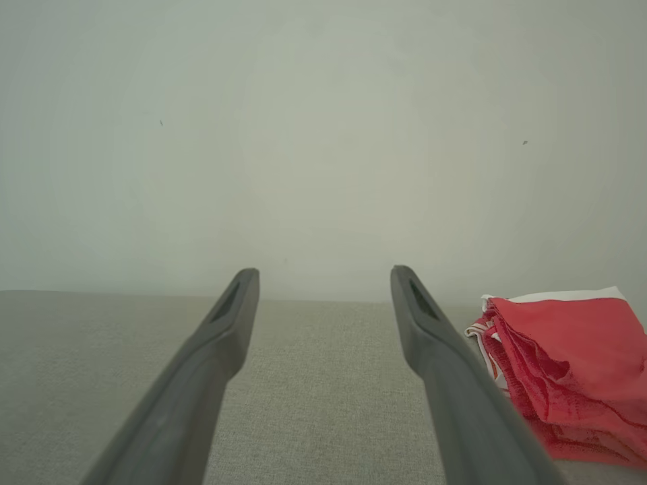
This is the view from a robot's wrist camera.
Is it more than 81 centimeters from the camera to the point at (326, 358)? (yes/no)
no
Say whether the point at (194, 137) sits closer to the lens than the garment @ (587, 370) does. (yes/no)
no
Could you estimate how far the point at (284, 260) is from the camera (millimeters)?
606 millimeters
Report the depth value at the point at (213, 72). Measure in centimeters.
52.9 centimeters
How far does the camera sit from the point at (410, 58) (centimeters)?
47.9 centimeters
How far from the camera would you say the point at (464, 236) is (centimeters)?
54.0 centimeters
